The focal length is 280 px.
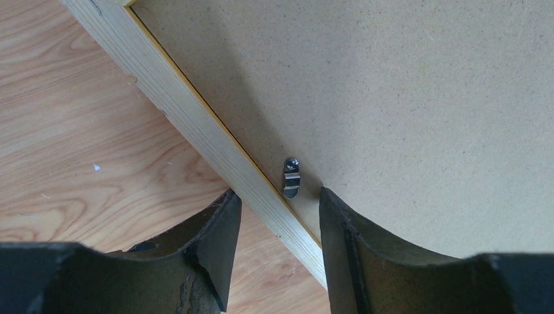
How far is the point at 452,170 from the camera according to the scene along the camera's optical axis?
171 mm

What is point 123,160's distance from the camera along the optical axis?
13.0 cm

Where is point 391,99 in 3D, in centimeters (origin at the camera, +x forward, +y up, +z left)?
(14.0, 3.0, -5.5)

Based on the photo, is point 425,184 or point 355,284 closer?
point 355,284

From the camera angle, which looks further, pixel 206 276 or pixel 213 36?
pixel 213 36

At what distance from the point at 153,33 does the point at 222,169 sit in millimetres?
65

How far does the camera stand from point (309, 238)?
172mm

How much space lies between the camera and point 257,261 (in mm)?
184

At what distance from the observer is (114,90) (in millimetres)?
115

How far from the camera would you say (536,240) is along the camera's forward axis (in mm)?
227

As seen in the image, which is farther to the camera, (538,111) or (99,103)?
(538,111)

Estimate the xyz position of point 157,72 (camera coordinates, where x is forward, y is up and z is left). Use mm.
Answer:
(110, 34, 49)

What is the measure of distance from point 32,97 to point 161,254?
0.095 meters

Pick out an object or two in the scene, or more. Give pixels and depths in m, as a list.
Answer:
- small metal clip (291, 176): 0.153 m

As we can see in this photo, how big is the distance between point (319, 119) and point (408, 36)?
0.054 meters

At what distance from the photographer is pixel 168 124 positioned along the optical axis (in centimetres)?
12.7

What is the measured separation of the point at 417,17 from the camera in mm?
122

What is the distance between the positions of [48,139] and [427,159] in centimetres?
18.9
